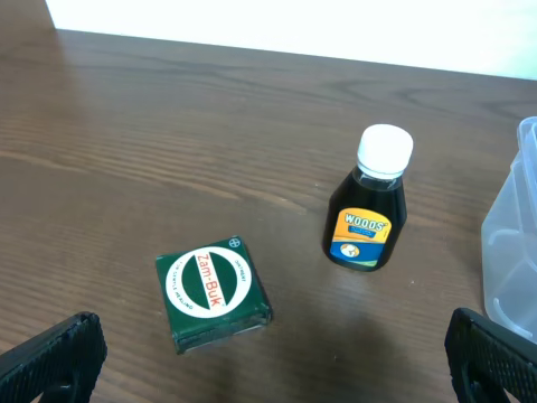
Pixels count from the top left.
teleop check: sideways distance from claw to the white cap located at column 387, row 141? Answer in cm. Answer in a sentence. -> With respect to the gripper tips, the lateral displacement of the white cap located at column 387, row 141 is 7.2 centimetres right.
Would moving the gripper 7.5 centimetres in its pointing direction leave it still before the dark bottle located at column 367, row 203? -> yes
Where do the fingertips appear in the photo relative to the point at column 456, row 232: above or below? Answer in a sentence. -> In the photo, the fingertips are below the point at column 456, row 232.
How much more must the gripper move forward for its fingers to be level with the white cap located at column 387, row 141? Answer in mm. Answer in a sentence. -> For the fingertips to be even with the white cap located at column 387, row 141, the arm must advance 138 millimetres.
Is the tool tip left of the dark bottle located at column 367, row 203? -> yes
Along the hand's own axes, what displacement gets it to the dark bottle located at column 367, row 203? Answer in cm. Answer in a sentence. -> Using the gripper's own axes, the move from the fingertips to the dark bottle located at column 367, row 203 is 6.6 centimetres right, 3.2 centimetres down and 14.1 centimetres forward.
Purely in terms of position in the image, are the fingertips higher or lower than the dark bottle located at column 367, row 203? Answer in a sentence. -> The fingertips are lower in the image.
